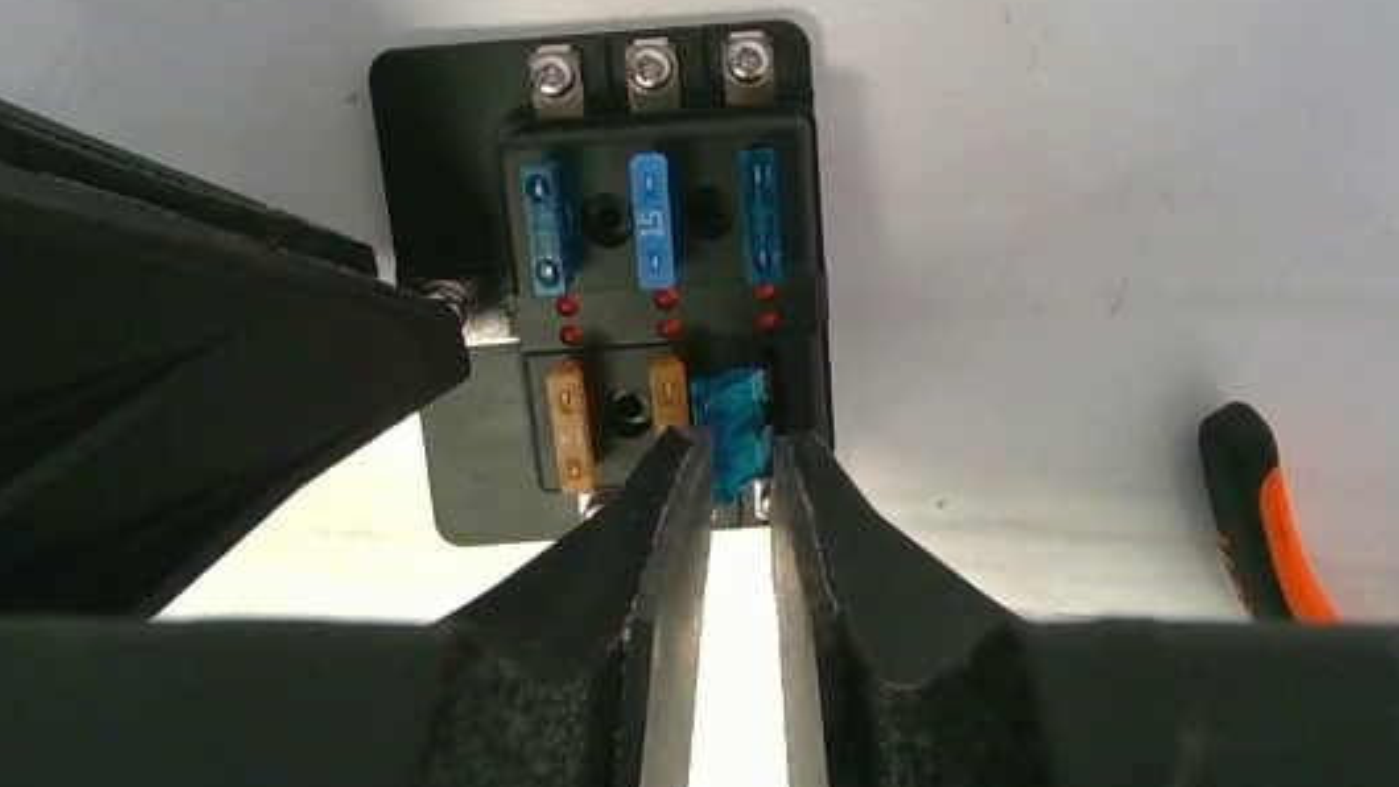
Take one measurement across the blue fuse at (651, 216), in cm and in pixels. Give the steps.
Real size ≈ 2.0 cm
Endpoints: (647, 153), (657, 288)
Size in pixels = sqrt((657 - 647)^2 + (288 - 153)^2) = 135 px
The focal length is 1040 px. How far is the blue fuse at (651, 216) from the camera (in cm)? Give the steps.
Distance from the camera = focal length * real size / size in pixels = 1040 * 2.0 / 135 = 15.4 cm
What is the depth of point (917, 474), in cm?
18.7
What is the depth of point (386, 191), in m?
0.169
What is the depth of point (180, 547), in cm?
12.7
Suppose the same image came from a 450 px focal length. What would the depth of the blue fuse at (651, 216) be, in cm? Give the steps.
Distance from the camera = focal length * real size / size in pixels = 450 * 2.0 / 135 = 6.7 cm
